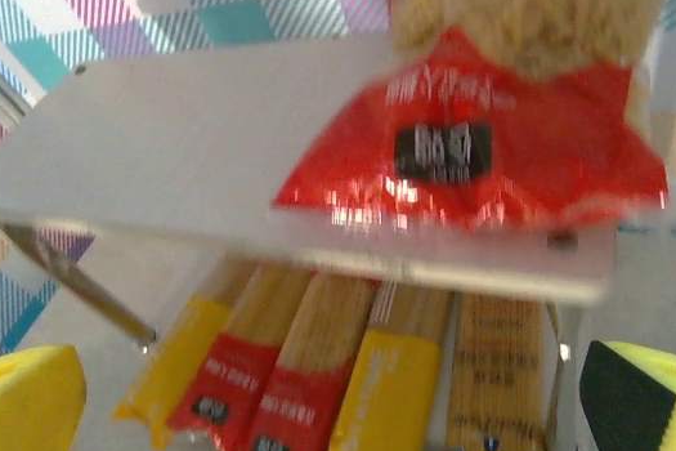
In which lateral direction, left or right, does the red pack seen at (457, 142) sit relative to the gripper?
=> Right for the red pack seen at (457, 142).
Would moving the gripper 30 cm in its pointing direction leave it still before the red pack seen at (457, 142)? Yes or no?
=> no
